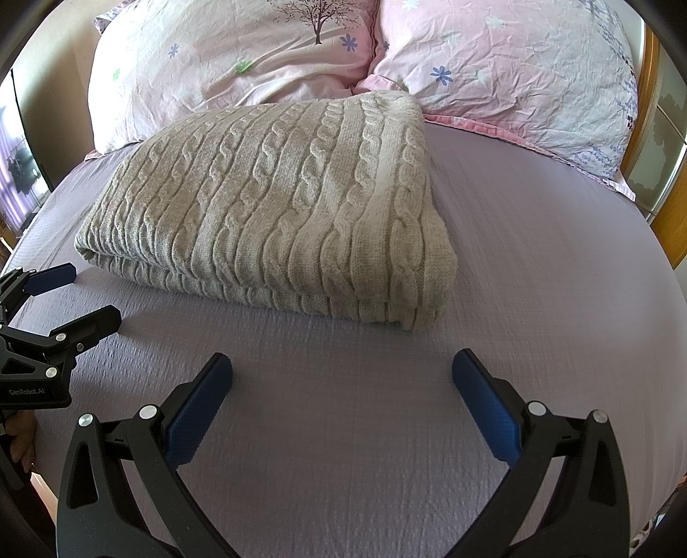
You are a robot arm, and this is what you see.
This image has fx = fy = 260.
1. camera to the point at 506,383 distance pls
approximately 7.7cm
2. Could you check if the point at 271,469 is closer to the camera than 6cm? Write 1 for yes and 0 for no.
0
3. Please verify whether the lens is less than 8cm from the point at 367,358. Write 1 for yes and 0 for no.
0
4. Distance of the point at 367,305 from camera < 20cm? Write 1 for yes and 0 for no.
1
5. is the point at 560,225 closer than 8.6cm to the camera
Write 1 for yes and 0 for no.
0
6. please estimate depth for the point at 238,278
approximately 10.8cm
7. Find the distance between the point at 277,282 and the camera.
approximately 10.5cm
